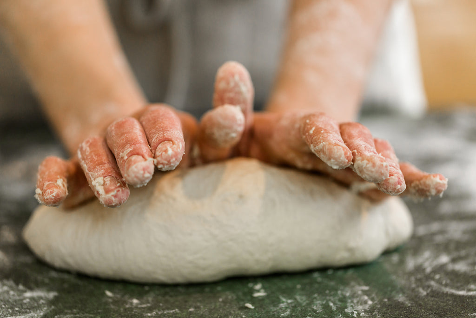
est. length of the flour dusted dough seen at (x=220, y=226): 26.5cm
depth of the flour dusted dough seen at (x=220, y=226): 40.7cm
